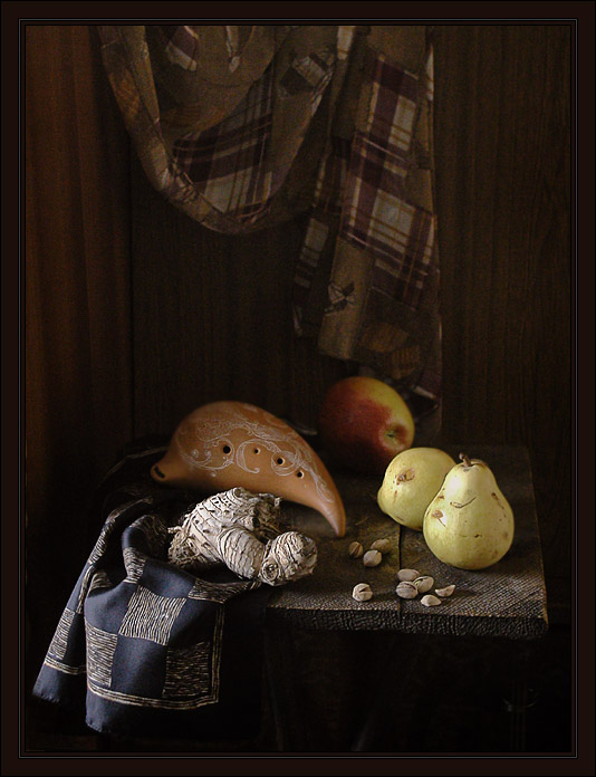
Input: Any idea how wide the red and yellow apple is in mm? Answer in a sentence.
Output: The estimated width of the red and yellow apple is 85 millimetres.
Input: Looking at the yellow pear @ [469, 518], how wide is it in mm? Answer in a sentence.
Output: The span of the yellow pear @ [469, 518] from edge to edge is 69 millimetres.
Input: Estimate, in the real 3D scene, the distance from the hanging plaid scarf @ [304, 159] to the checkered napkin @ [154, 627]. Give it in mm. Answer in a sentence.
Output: The vector from the hanging plaid scarf @ [304, 159] to the checkered napkin @ [154, 627] has a length of 525 millimetres.
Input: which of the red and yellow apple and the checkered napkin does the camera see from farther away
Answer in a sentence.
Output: Depth comparison of the red and yellow apple and the checkered napkin: the farther is the red and yellow apple.
